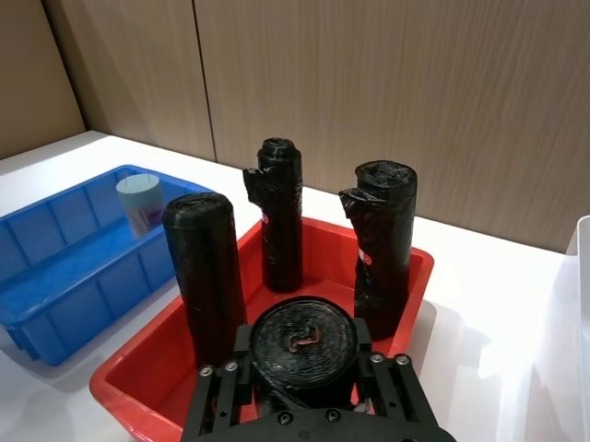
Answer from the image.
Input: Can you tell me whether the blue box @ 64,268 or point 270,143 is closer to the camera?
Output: point 270,143
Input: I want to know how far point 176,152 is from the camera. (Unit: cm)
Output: 72.1 cm
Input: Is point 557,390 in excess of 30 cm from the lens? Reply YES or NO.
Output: NO
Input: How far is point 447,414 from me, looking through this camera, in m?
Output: 0.282 m
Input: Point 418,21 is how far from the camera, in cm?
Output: 40.2 cm
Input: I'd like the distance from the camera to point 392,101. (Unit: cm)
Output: 46.0 cm
